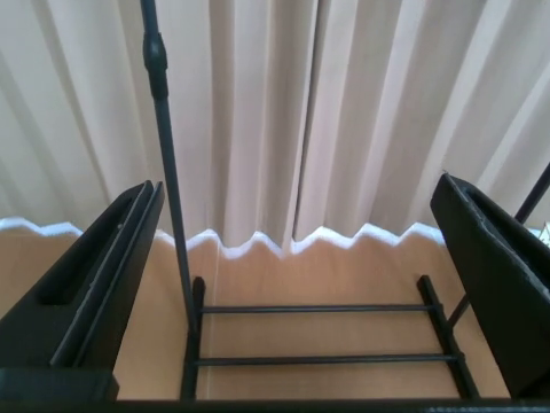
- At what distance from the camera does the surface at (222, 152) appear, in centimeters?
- about 111.1 cm
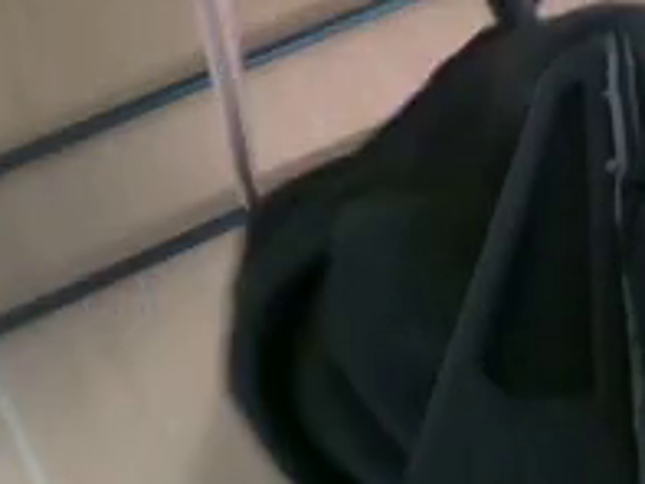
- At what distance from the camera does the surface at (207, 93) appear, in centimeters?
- about 131.3 cm
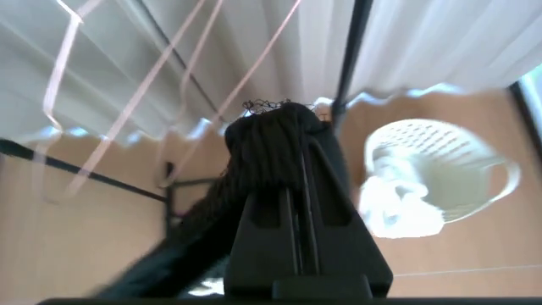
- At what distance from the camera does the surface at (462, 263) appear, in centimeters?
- about 115.3 cm
